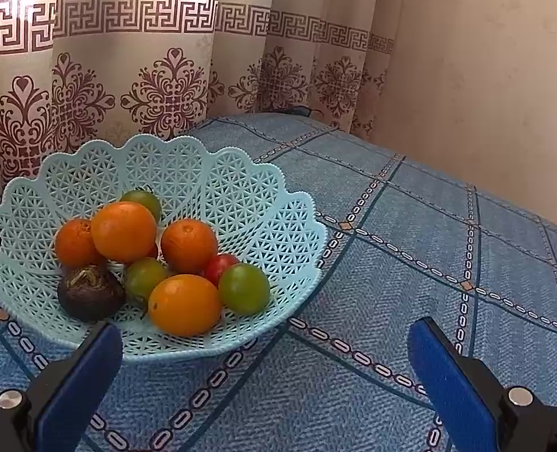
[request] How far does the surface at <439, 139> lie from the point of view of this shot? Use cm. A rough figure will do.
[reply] 106 centimeters
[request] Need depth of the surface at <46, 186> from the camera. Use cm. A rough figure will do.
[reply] 23 centimeters
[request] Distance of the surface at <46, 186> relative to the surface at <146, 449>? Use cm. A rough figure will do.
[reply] 20 centimeters
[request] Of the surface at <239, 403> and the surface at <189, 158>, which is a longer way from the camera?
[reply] the surface at <189, 158>
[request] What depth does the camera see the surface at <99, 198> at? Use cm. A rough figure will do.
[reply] 27 centimeters
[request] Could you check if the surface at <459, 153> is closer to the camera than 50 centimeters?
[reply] no
